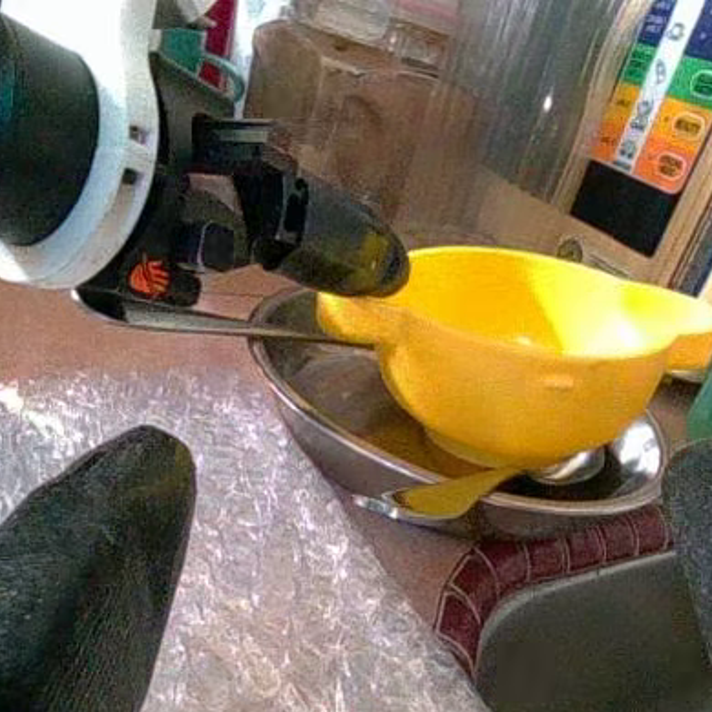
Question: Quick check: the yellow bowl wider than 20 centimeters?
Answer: No.

